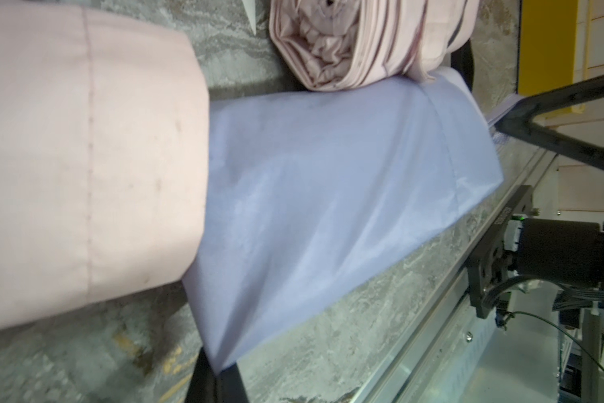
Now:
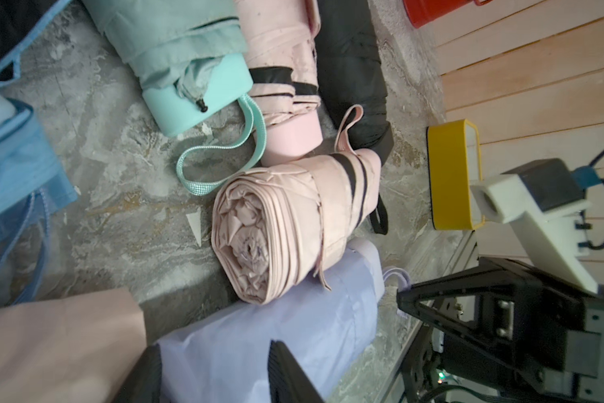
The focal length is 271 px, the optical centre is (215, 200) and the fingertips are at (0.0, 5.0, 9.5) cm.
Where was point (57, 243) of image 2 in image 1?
out of view
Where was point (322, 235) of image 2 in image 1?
out of view
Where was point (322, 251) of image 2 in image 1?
[423, 26]
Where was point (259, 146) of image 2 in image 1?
out of view
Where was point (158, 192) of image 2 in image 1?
out of view
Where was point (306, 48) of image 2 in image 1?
out of view
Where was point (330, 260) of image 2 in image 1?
[427, 55]
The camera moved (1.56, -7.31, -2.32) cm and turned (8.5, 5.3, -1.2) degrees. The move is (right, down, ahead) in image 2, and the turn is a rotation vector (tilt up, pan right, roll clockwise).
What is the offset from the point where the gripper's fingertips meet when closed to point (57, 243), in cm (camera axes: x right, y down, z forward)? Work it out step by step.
Same point in image 1: out of view, so can't triangulate
Depth by eye ≈ 11.0 cm
Right of the camera = (x - centre x) · depth / focal length = (57 - 215) · 11.0 / 271 = -6.4 cm
Down from the camera = (y - centre y) · depth / focal length = (243 - 200) · 11.0 / 271 = 1.7 cm
From the fingertips = (right, down, depth) - fingertips = (-6.4, 1.7, 11.0) - (0.0, 5.0, 9.5) = (-6.4, -3.3, 1.5) cm
Would the fingertips close on that exact spot? no
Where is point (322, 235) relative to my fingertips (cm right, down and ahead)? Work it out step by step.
Same point in image 1: out of view, so can't triangulate
Depth by eye ≈ 14.6 cm
Right of the camera = (x - centre x) · depth / focal length = (322 - 215) · 14.6 / 271 = 5.8 cm
Down from the camera = (y - centre y) · depth / focal length = (235 - 200) · 14.6 / 271 = 1.9 cm
From the fingertips = (right, down, depth) - fingertips = (5.8, 1.9, 14.6) - (0.0, 5.0, 9.5) = (5.8, -3.1, 5.1) cm
Would the fingertips close on that exact spot? no
